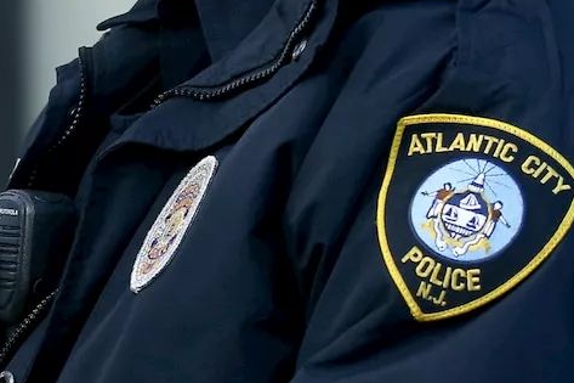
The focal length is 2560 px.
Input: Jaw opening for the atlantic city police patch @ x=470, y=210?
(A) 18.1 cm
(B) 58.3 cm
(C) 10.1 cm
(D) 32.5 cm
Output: (C)
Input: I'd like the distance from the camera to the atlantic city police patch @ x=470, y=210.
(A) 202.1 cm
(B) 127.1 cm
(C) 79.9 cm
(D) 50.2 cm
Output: (B)
